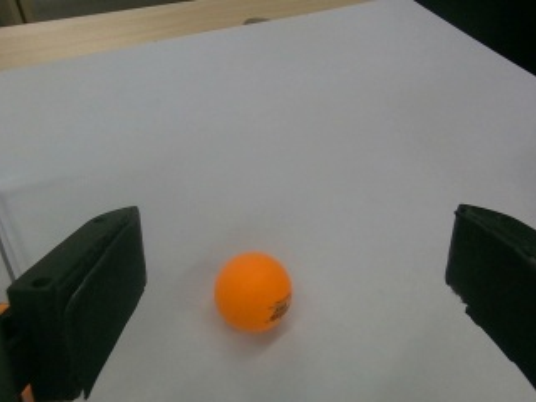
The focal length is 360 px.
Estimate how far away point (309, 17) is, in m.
0.432
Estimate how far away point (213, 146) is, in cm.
27.4
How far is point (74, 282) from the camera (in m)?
0.065
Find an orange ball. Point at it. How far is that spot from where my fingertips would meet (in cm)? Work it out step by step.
Where the fingertips would meet: pixel (290, 225), depth ≈ 11.4 cm
Orange ball: pixel (253, 282), depth ≈ 17.4 cm
Ahead = object depth - fingertip depth = 17.4 - 11.4 = 6.0 cm
Right of the fingertips ≈ -1.3 cm
Down from the fingertips ≈ 3.1 cm
Distance = √(ahead² + right² + down²) = √(6.0² + (-1.3)² + 3.1²) = 6.9 cm
